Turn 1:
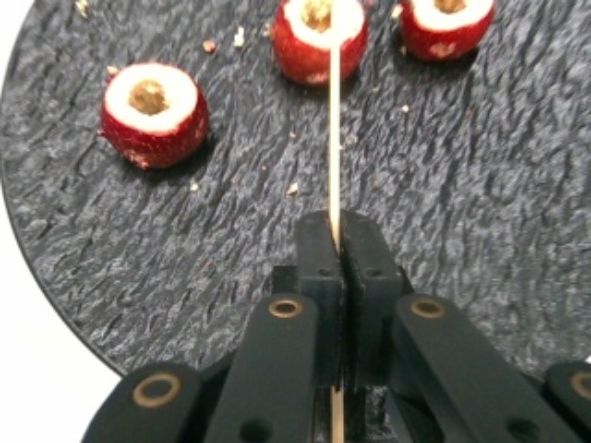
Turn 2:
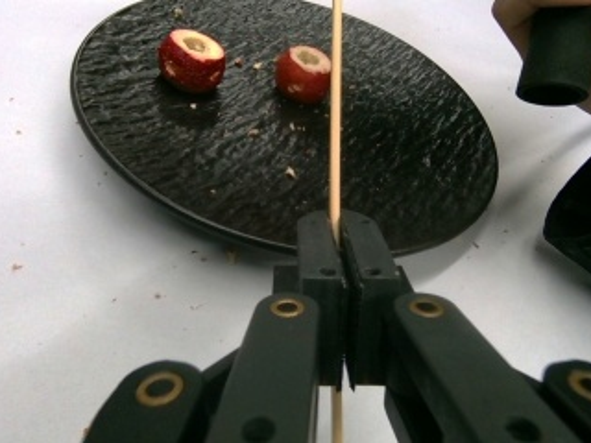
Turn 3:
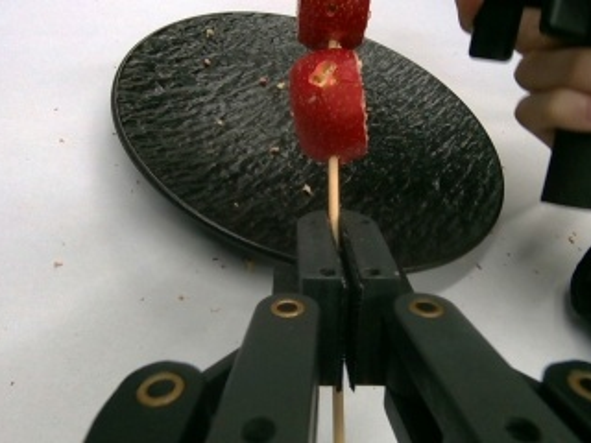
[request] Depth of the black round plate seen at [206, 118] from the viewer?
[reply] 20 cm.
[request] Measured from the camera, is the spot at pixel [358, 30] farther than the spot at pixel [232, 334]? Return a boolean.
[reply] False
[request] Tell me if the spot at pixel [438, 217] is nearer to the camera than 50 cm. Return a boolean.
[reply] True
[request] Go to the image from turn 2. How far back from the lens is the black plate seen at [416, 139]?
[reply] 21 cm.
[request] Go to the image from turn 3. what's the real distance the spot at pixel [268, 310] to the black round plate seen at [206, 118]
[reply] 15 cm.
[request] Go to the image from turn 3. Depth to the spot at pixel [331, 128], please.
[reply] 9 cm.
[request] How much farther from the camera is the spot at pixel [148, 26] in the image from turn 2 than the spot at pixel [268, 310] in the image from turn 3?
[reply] 14 cm.
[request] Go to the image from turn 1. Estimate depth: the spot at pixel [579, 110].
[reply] 13 cm.
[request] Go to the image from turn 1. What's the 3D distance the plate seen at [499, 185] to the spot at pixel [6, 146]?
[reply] 15 cm.
